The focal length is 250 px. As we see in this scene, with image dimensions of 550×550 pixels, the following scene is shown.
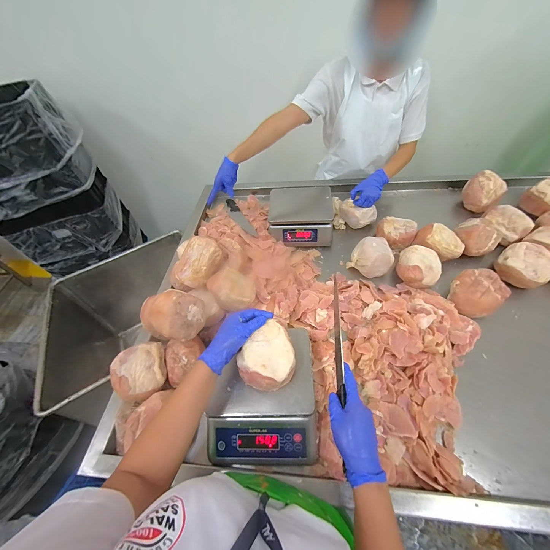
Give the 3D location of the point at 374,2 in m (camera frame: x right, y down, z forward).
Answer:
(0.281, -0.771, 0.701)

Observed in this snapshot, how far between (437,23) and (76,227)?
6.688 feet

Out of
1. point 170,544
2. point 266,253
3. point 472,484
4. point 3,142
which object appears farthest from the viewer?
point 3,142

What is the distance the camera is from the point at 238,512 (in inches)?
10.49

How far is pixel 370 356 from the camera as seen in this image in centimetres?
62.7

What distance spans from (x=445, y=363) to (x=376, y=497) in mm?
374

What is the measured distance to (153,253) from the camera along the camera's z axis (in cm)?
132.5

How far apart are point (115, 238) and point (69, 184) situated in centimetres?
35.5

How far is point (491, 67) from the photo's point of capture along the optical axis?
3.913 ft

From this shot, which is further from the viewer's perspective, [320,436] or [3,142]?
[3,142]

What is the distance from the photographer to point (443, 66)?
1244 mm

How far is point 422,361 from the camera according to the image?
22.76 inches

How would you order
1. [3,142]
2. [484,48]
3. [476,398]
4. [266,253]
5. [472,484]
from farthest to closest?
[484,48] → [3,142] → [266,253] → [476,398] → [472,484]

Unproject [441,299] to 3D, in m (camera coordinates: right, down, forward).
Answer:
(0.456, 0.067, 0.680)

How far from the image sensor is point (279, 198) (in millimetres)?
924

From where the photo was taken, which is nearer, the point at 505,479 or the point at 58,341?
the point at 505,479

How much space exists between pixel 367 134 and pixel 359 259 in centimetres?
47.3

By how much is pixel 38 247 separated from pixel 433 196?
197.6 centimetres

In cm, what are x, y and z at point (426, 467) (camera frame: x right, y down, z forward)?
(29.6, 37.7, 48.6)

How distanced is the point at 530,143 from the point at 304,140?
118.7cm

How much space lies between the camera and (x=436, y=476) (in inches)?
18.57

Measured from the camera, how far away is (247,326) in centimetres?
49.8
